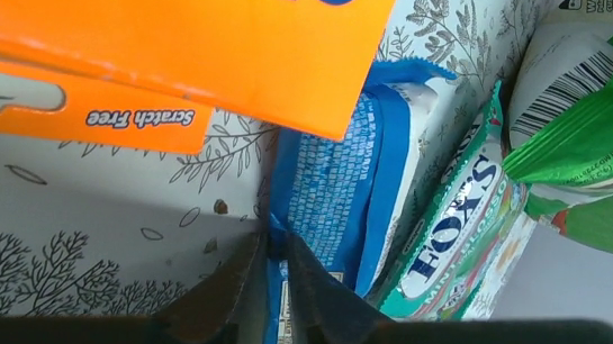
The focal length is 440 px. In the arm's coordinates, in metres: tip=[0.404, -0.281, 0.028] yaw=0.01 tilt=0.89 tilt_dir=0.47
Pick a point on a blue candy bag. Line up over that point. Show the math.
Blue candy bag: pixel (344, 189)
Spot straight below the gripper: (275, 245)
Gap right in the picture ≈ 0.011 m
Gap up in the picture ≈ 0.024 m
Picture right, in the arm's axes = (cos(yaw), sin(yaw)) = (cos(0.01), sin(0.01)) = (1.000, 0.010)
Picture up, in the arm's axes = (-sin(yaw), cos(yaw)) = (-0.010, 1.000)
Move = gap right × picture right + gap up × picture up = 0.011 × (1.000, 0.010) + 0.024 × (-0.010, 1.000) = (0.011, 0.024) m
Target = tip + move = (0.404, -0.281) + (0.011, 0.024) = (0.415, -0.257) m
Distance to move = √(0.011² + 0.024²) = 0.026 m
Lined up before the move (within 0.02 m)? 0.026 ≥ 0.02, so no
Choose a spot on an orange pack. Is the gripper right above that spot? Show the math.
Orange pack: pixel (154, 9)
Spot straight below the gripper: (275, 245)
Gap right in the picture ≈ -0.057 m
Gap up in the picture ≈ 0.084 m
Picture right, in the arm's axes = (cos(yaw), sin(yaw)) = (cos(0.01), sin(0.01)) = (1.000, 0.010)
Picture up, in the arm's axes = (-sin(yaw), cos(yaw)) = (-0.010, 1.000)
Move = gap right × picture right + gap up × picture up = -0.057 × (1.000, 0.010) + 0.084 × (-0.010, 1.000) = (-0.058, 0.083) m
Target = tip + move = (0.404, -0.281) + (-0.058, 0.083) = (0.346, -0.198) m
Distance to move = √((-0.058)² + 0.083²) = 0.101 m
Lined up (within 0.02 m)? 0.101 ≥ 0.02, so no
